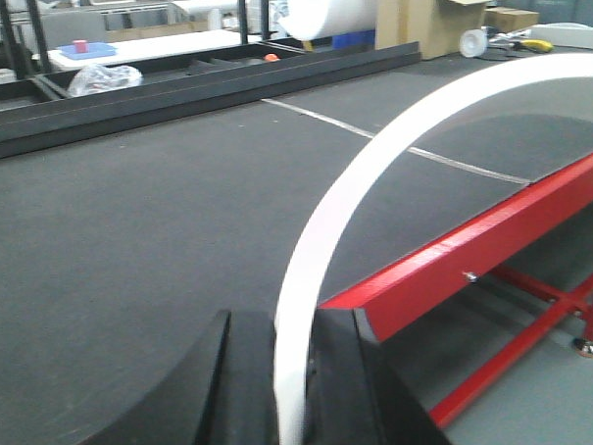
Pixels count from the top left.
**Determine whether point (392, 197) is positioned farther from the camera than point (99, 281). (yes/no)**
yes

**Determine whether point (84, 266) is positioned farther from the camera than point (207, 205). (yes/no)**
no

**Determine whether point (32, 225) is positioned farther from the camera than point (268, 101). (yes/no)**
no

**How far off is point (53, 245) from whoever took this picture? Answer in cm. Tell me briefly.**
The z-distance from the camera to point (53, 245) is 74.6 cm.

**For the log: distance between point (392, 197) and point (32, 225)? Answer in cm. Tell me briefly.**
Between point (392, 197) and point (32, 225), the distance is 62.5 cm.

